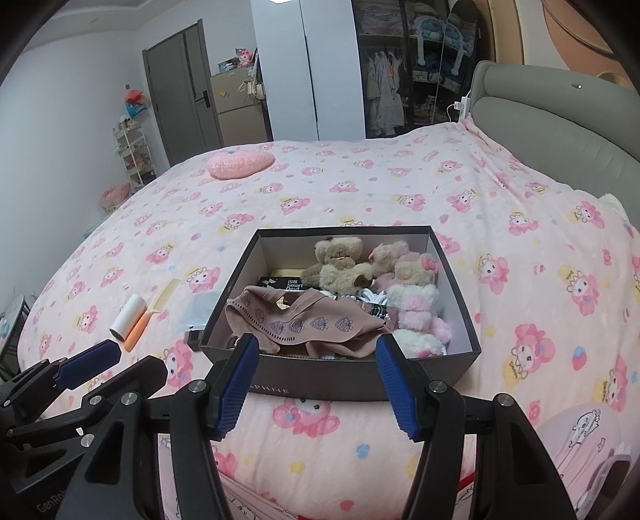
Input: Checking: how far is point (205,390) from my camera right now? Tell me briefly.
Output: The scene depth at point (205,390) is 71 mm.
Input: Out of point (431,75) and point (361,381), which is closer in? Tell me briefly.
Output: Depth-wise, of point (431,75) and point (361,381), the nearer is point (361,381).
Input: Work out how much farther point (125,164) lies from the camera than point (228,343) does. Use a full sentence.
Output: Point (125,164) sits deeper in the scene than point (228,343), by 1506 mm.
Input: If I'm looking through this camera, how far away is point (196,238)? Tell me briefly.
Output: Along the camera's viewing axis, point (196,238) is 594 mm out.
